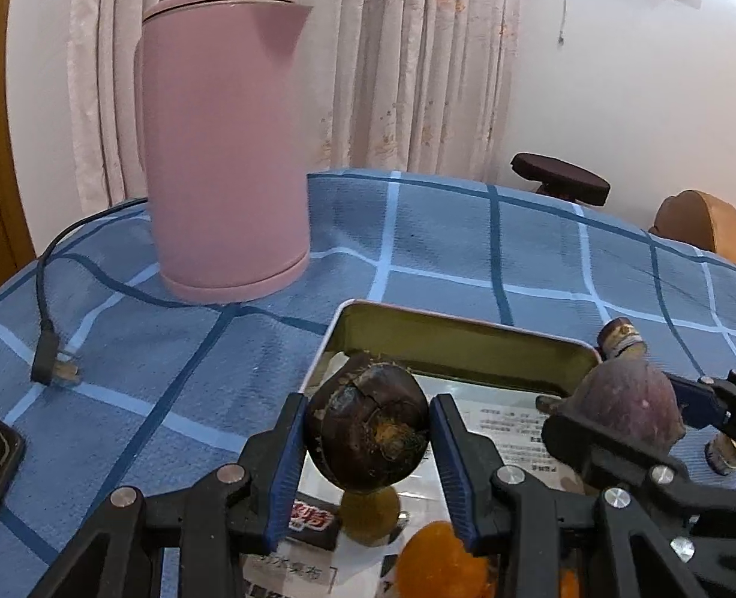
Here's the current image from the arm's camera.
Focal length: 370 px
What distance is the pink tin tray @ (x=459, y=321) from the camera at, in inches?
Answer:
7.6 inches
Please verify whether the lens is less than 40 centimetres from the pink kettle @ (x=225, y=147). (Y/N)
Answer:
Y
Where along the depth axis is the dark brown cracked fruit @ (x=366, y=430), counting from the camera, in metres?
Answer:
0.100 metres
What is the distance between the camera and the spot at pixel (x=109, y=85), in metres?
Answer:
0.524 metres
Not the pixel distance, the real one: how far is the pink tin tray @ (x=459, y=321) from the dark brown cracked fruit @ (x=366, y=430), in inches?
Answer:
4.3 inches
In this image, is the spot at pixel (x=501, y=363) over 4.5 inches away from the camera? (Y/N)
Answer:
Y
